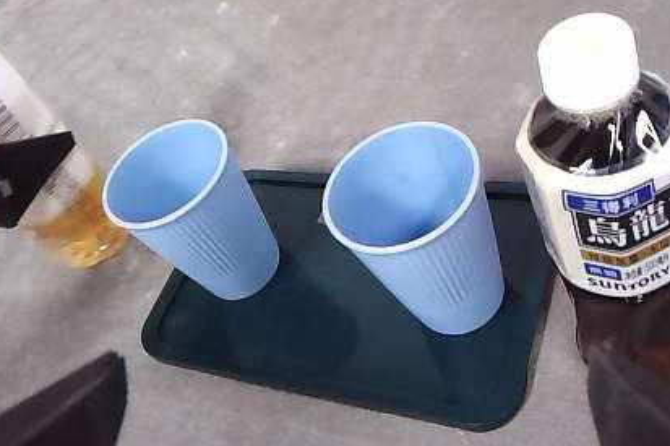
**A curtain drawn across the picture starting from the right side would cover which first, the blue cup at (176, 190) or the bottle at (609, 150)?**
the bottle

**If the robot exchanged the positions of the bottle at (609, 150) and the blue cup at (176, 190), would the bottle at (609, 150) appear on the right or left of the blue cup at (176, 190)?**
left

